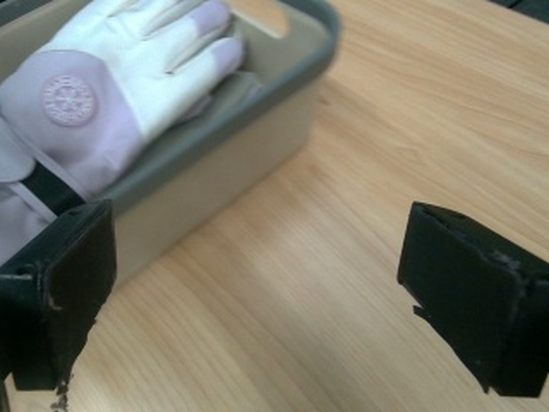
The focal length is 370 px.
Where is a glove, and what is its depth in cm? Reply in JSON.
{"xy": [134, 64], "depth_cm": 22.8}
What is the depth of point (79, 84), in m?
0.216
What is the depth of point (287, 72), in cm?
18.7
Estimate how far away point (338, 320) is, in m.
0.207
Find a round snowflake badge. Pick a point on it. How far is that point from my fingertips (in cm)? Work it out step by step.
Where the fingertips would meet: pixel (250, 227), depth ≈ 11.2 cm
Round snowflake badge: pixel (67, 98), depth ≈ 21.3 cm
Ahead = object depth - fingertip depth = 21.3 - 11.2 = 10.1 cm
Right of the fingertips ≈ -9.7 cm
Down from the fingertips ≈ -6.8 cm
Total distance = √(ahead² + right² + down²) = √(10.1² + (-9.7)² + (-6.8)²) = 15.6 cm
